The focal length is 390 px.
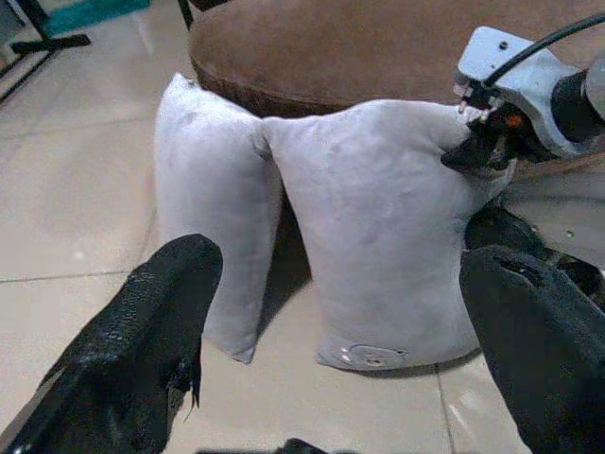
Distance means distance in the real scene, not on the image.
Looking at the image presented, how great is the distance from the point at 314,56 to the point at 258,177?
0.16 meters

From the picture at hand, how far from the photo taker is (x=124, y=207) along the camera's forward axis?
0.94 meters

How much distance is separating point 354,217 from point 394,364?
0.25 m

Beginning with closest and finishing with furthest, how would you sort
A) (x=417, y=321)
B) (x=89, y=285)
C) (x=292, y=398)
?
(x=417, y=321) → (x=292, y=398) → (x=89, y=285)

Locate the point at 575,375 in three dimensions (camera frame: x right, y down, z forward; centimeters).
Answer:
(4.4, 2.5, 6.4)

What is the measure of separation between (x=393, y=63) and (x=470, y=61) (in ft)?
0.53

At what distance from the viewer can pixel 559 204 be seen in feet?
1.22

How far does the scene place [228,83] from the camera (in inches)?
21.09

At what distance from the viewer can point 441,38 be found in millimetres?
432

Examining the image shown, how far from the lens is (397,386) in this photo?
1.903 feet

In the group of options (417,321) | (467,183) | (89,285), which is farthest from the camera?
(89,285)

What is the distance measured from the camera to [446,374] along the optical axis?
581mm

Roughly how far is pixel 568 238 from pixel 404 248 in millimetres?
153

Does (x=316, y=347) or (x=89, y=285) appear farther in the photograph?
(x=89, y=285)

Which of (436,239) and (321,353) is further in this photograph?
(321,353)

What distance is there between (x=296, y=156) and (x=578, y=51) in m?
0.31

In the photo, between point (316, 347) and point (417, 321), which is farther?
point (316, 347)

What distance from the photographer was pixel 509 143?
33.3 cm

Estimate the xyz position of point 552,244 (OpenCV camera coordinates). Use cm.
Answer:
(24.2, 1.8, 38.3)

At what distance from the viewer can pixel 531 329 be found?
7.3 cm

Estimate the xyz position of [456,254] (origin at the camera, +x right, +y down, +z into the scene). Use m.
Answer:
(0.157, 0.031, 0.410)

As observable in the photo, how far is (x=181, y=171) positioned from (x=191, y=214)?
59 mm

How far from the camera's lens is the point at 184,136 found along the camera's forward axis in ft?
1.68
